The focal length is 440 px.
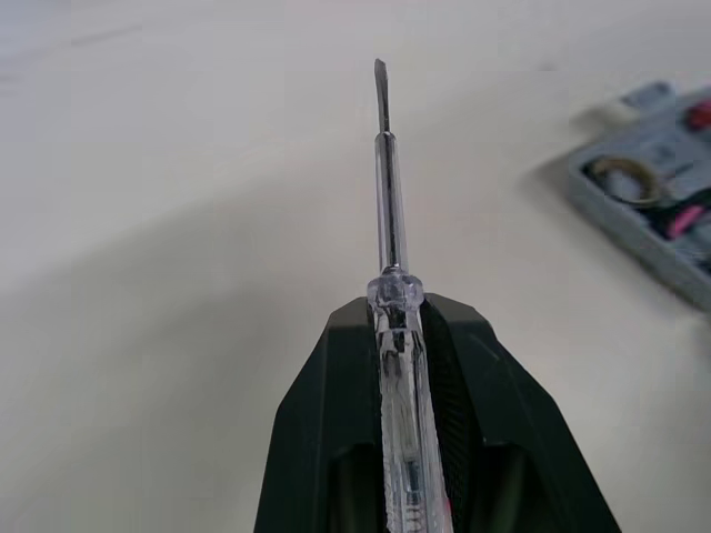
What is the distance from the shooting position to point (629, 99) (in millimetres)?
319

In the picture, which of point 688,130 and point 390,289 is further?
point 688,130

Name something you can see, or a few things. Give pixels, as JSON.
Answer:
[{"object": "slim screwdriver", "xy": [386, 189]}]

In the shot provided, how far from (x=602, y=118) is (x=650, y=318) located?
6.37 inches

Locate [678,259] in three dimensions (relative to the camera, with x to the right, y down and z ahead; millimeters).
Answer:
(170, -5, 229)

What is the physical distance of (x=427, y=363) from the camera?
0.083m

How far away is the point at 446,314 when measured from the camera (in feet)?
0.268

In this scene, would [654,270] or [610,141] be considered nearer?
[654,270]

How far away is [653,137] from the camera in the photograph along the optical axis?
0.916ft

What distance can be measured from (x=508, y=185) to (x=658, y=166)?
3.65 inches

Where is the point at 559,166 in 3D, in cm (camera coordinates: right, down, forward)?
(12.8, -6.5, 27.5)

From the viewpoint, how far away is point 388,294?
0.091 metres

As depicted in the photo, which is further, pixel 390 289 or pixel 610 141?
pixel 610 141

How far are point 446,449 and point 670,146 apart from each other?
0.295m

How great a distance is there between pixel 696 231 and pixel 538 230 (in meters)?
0.083

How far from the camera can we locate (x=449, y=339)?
75mm

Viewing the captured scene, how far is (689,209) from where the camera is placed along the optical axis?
0.244 meters

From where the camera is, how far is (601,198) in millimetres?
255
